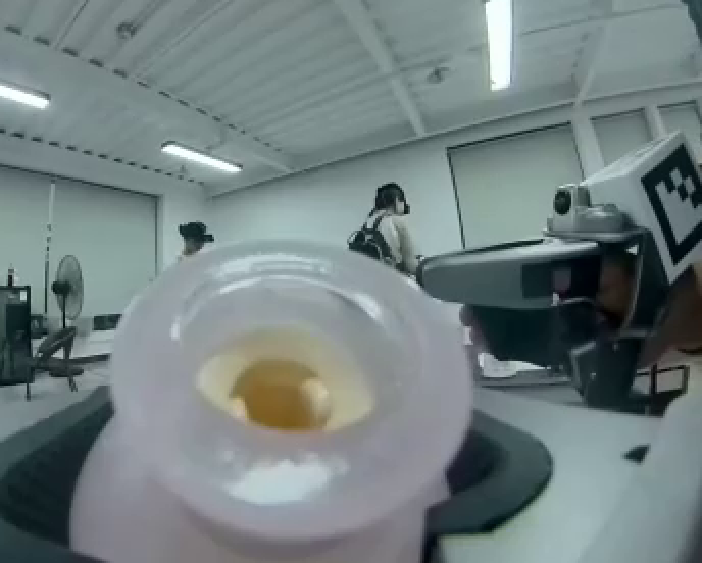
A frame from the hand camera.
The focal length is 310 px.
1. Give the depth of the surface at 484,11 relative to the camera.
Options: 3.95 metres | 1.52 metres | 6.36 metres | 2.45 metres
1.52 metres
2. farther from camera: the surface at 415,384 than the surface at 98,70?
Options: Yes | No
No
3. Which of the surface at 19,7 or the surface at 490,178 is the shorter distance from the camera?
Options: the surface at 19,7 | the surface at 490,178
the surface at 19,7
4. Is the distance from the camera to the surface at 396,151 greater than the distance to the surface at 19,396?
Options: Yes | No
Yes
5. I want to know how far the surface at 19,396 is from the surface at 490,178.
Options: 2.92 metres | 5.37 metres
5.37 metres
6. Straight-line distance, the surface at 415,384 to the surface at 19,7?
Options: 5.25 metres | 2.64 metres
2.64 metres
